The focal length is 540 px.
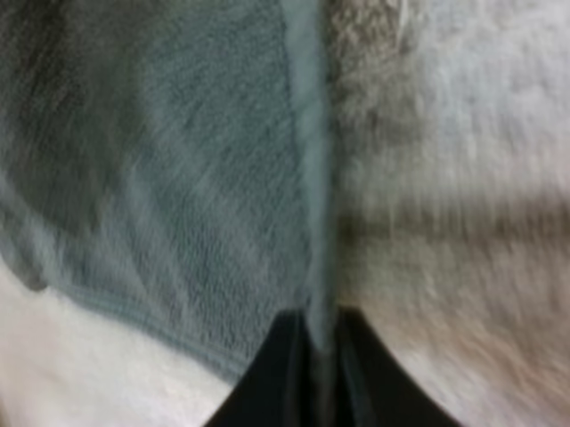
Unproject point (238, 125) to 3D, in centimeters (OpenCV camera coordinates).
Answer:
(-1.4, -2.5, 13.9)

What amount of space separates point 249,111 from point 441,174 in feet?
0.163

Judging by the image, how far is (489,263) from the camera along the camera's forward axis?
11.2 cm

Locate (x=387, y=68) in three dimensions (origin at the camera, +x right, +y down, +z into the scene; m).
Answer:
(0.020, -0.032, 0.115)

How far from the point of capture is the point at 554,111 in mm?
95

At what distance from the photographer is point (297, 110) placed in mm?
123

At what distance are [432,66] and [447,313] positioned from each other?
0.178 feet

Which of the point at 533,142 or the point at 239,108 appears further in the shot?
the point at 239,108

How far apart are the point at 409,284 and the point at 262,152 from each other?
0.048 m

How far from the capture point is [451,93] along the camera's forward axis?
4.21 inches

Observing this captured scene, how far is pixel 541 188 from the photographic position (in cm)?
10.0

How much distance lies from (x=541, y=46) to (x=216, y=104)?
79 millimetres

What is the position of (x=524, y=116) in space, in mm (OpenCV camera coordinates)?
(42, -19, 99)

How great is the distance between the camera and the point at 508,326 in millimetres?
113

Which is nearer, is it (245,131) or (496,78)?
(496,78)

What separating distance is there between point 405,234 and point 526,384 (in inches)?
1.58

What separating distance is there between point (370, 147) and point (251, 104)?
3.2cm

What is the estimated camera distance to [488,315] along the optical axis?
4.57 inches

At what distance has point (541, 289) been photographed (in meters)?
0.106

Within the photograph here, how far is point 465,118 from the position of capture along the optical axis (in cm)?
10.6
